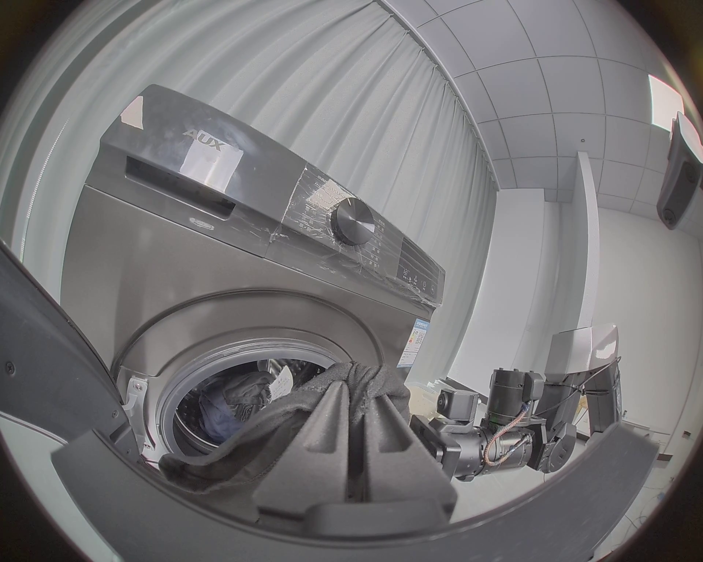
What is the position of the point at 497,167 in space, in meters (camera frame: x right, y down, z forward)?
(2.075, -1.598, 2.046)

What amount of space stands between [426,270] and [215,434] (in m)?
0.619

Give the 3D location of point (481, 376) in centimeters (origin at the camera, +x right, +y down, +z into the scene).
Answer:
(154.8, 115.6, 184.9)

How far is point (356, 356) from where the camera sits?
304 millimetres

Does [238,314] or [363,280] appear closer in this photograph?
[238,314]

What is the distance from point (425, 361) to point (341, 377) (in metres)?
1.888

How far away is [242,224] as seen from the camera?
0.165 metres

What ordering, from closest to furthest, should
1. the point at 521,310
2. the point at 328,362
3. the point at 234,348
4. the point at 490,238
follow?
the point at 234,348 < the point at 328,362 < the point at 521,310 < the point at 490,238

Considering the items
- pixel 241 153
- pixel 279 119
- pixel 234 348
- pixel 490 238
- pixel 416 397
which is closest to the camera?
pixel 241 153

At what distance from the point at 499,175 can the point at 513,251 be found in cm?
117.9

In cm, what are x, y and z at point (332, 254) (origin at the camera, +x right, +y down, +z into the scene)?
(-2.3, -3.0, 22.5)

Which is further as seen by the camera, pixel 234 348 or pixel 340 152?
pixel 340 152

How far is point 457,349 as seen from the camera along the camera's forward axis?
84.65 inches

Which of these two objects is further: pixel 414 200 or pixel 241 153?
pixel 414 200

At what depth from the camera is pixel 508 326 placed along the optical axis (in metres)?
1.822

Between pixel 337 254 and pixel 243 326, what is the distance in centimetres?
13.8

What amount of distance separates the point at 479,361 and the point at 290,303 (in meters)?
2.536

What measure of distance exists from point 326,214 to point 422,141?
53.87 inches

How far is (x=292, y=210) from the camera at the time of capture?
0.609ft

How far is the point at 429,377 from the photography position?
6.083ft

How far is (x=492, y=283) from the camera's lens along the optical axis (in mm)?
2106

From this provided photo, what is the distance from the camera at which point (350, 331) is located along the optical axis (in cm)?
28.4

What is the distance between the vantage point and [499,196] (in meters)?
2.328
